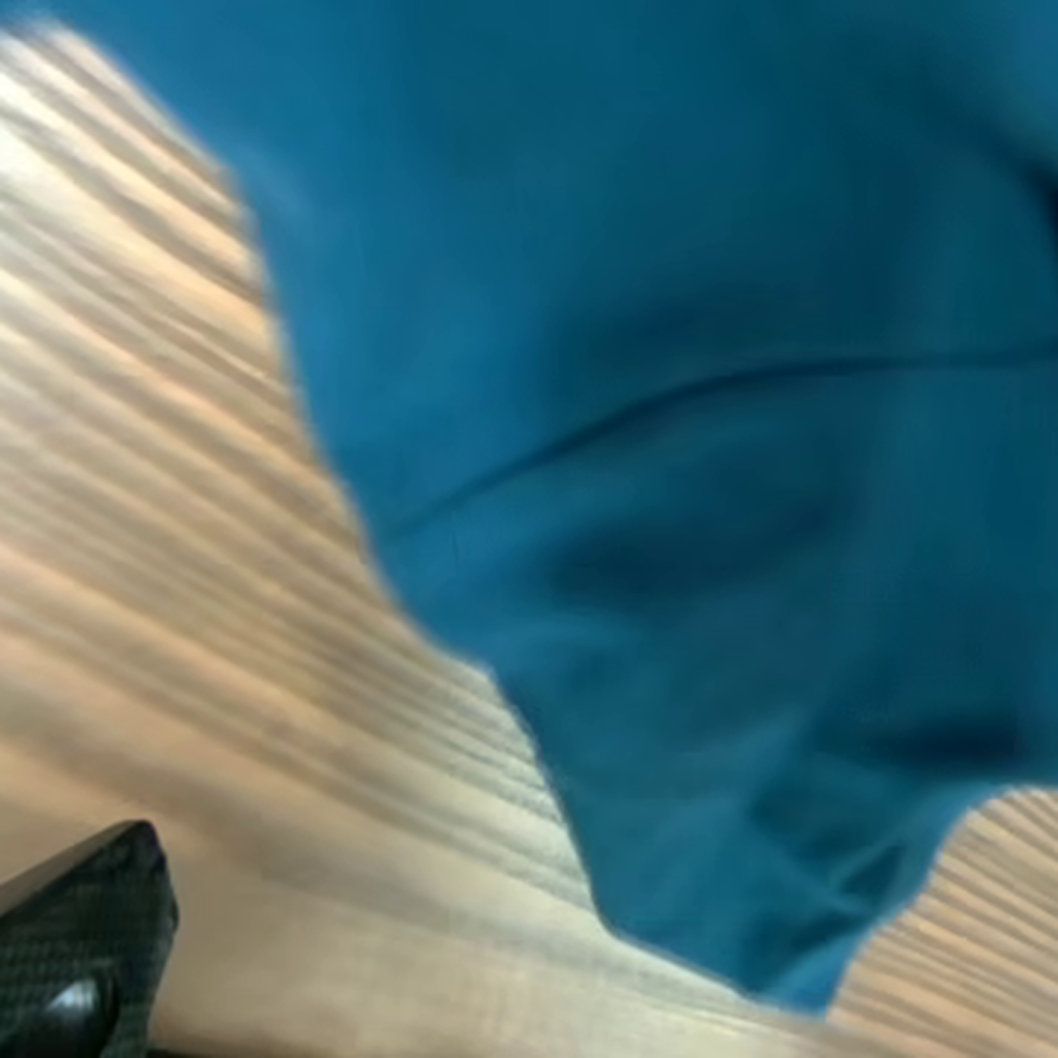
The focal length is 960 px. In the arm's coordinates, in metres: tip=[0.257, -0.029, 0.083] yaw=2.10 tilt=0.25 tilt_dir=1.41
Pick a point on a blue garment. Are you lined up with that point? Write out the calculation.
Blue garment: at (941, 357)
Spot straight below the gripper: (532, 415)
Gap right in the image ≈ 0.077 m
Gap up in the image ≈ 0.006 m
Image right, in the arm's axes = (cos(yaw), sin(yaw)) = (cos(2.10), sin(2.10)) = (-0.505, 0.863)
Image up, in the arm's axes = (-sin(yaw), cos(yaw)) = (-0.863, -0.505)
Move = gap right * image right + gap up * image up = 0.077 * (-0.505, 0.863) + 0.006 * (-0.863, -0.505) = (-0.044, 0.063) m
Target = tip + move = (0.257, -0.029) + (-0.044, 0.063) = (0.213, 0.034) m
Length of the move = sqrt((-0.044)^2 + 0.063^2) = 0.077 m
Lined up (within 0.02 m)? 0.077 >= 0.02, so no
